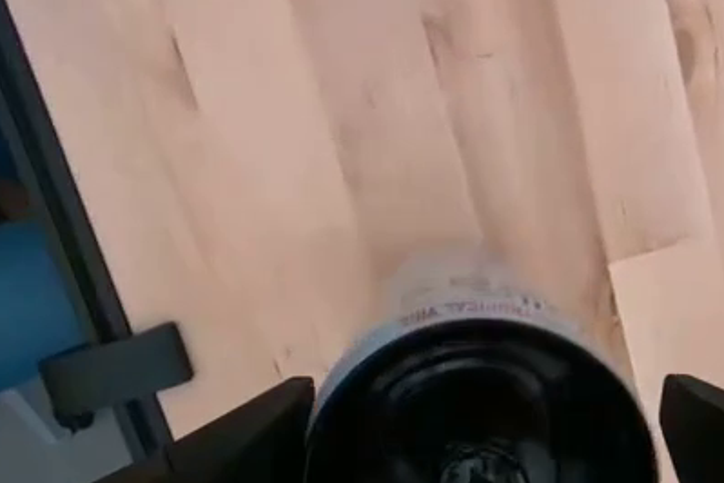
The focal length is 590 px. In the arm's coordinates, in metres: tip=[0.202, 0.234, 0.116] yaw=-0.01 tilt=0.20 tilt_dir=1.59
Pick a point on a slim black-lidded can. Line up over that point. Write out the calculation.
Slim black-lidded can: pixel (483, 480)
Going straight down, the gripper lands at: (496, 395)
Offset right in the image ≈ -0.004 m
Offset up in the image ≈ -0.006 m
Image right, in the arm's axes = (cos(yaw), sin(yaw)) = (cos(-0.01), sin(-0.01)) = (1.000, -0.010)
Image up, in the arm's axes = (-sin(yaw), cos(yaw)) = (0.010, 1.000)
Move = offset right × image right + offset up × image up = -0.004 × (1.000, -0.010) + (-0.006) × (0.010, 1.000) = (-0.004, -0.006) m
Target = tip + move = (0.202, 0.234) + (-0.004, -0.006) = (0.198, 0.228) m
Length of the move = √((-0.004)² + (-0.006)²) = 0.007 m
Lined up already (within 0.02 m)? 0.007 < 0.02, so yes
